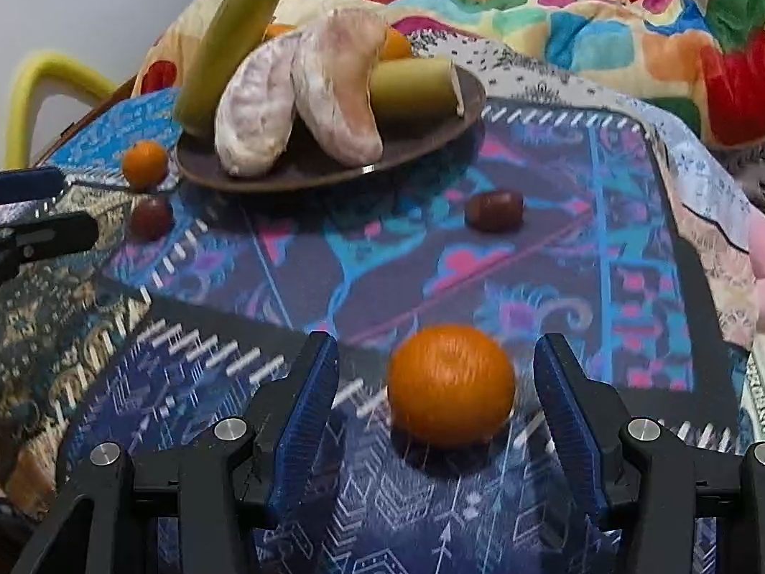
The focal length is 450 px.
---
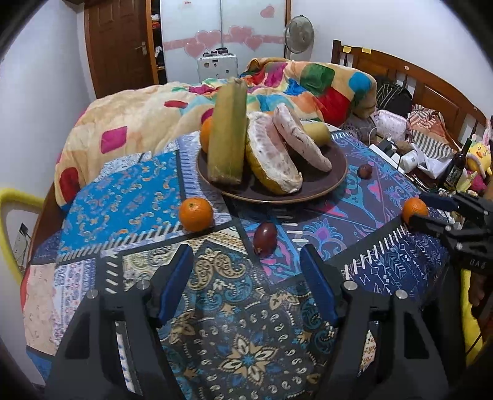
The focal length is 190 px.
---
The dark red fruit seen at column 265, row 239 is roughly 21 millimeters across.
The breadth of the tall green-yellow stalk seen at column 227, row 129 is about 34 millimeters.
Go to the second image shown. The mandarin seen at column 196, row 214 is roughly 33 millimeters across.
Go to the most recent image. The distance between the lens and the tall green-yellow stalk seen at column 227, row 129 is 172 millimeters.
